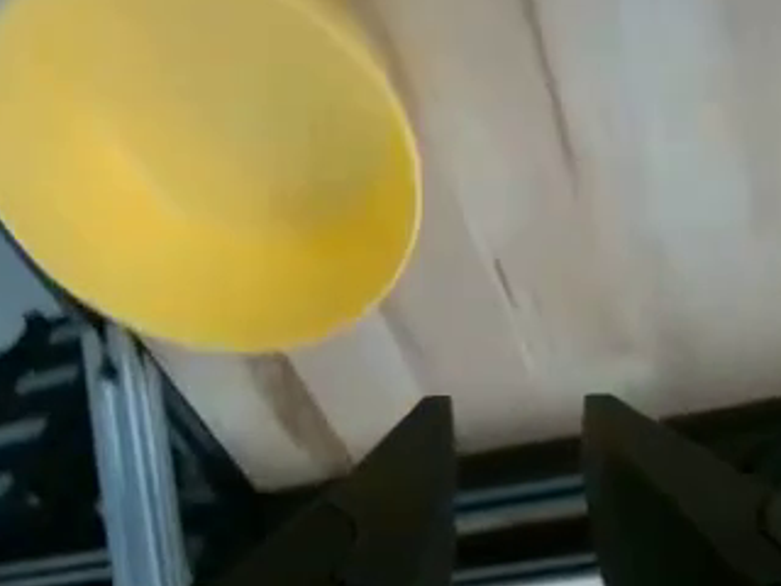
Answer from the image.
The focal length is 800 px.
Break down the path from the hand to the plain yellow bowl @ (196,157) into its three gripper-frame parts.
93 mm left / 12 mm up / 151 mm forward
